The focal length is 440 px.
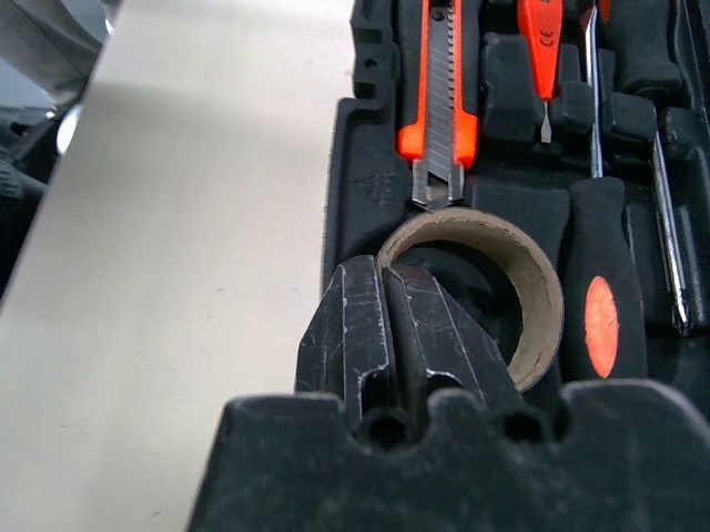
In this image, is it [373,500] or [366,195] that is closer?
[373,500]

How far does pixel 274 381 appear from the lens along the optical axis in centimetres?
15.2

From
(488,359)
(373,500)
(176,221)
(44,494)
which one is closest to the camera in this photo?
(373,500)

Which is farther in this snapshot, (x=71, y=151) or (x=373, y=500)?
(x=71, y=151)

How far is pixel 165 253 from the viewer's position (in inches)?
6.60

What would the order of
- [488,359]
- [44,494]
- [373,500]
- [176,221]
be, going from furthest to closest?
[176,221], [44,494], [488,359], [373,500]

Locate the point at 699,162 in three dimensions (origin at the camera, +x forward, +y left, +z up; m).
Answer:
(0.158, -0.128, 0.037)

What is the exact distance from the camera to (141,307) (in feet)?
0.525

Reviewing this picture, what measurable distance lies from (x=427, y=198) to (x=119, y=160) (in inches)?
5.05

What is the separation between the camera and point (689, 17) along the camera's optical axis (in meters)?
0.177

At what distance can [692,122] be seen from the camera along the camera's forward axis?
0.164 meters

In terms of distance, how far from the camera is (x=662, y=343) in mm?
146

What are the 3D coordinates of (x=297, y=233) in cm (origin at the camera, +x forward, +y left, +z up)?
(17.1, 2.0, 1.2)

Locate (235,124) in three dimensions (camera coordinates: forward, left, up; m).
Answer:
(0.190, 0.049, 0.061)

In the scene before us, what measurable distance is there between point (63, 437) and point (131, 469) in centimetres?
2.6

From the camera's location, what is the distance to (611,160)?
0.164 m

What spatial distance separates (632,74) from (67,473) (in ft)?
0.820

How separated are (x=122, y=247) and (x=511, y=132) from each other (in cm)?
15.5

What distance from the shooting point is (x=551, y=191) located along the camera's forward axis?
0.156 meters

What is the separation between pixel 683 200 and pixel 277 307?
15.3 cm

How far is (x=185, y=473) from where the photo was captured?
141mm

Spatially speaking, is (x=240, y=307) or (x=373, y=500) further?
(x=240, y=307)

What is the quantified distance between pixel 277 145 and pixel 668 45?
163 millimetres
